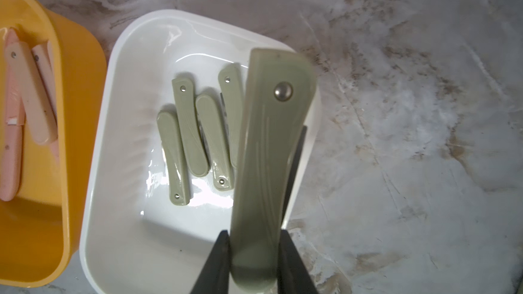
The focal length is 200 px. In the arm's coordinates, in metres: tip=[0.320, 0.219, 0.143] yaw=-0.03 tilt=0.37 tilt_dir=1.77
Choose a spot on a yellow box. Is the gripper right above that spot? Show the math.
Yellow box: at (25, 232)
Where the gripper would land: (255, 241)
Gap right in the picture ≈ -0.274 m
Gap up in the picture ≈ -0.079 m, ignoring height (the point only appears above the landing spot because of the viewpoint)
Picture right, in the arm's axes = (cos(yaw), sin(yaw)) = (cos(-0.03), sin(-0.03)) = (1.000, -0.030)
Picture up, in the arm's axes = (-sin(yaw), cos(yaw)) = (0.030, 1.000)
Move = gap right × picture right + gap up × picture up = -0.274 × (1.000, -0.030) + (-0.079) × (0.030, 1.000) = (-0.276, -0.071) m
New position = tip + move = (0.320, 0.219) + (-0.276, -0.071) = (0.044, 0.148) m
Distance to move = √((-0.276)² + (-0.071)²) = 0.285 m
Lined up (within 0.02 m)? 0.285 ≥ 0.02, so no
